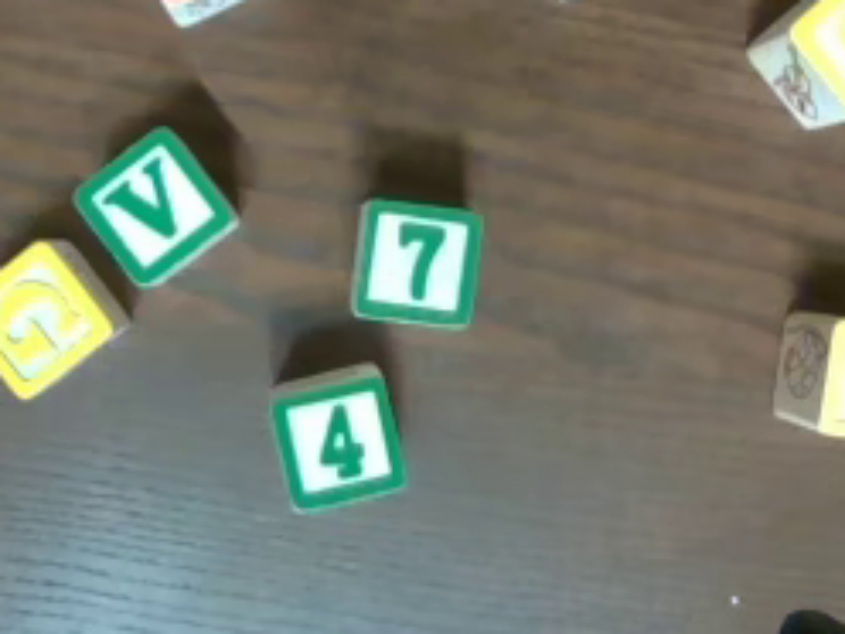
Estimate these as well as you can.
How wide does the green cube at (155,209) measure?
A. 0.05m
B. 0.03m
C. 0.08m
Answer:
B.
